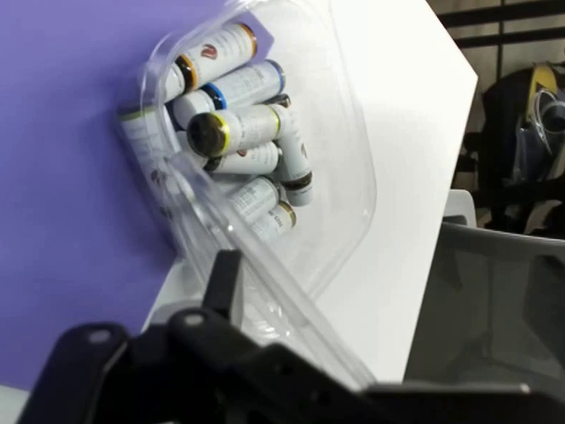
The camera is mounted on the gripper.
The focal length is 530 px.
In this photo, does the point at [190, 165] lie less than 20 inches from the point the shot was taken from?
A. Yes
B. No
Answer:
A. Yes
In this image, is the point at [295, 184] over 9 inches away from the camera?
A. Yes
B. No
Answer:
A. Yes
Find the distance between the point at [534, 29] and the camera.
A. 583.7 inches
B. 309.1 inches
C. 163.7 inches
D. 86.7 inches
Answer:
D. 86.7 inches
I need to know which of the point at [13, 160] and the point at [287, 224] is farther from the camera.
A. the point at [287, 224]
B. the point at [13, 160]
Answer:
A. the point at [287, 224]
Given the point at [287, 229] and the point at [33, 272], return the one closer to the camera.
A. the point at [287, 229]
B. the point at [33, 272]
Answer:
B. the point at [33, 272]
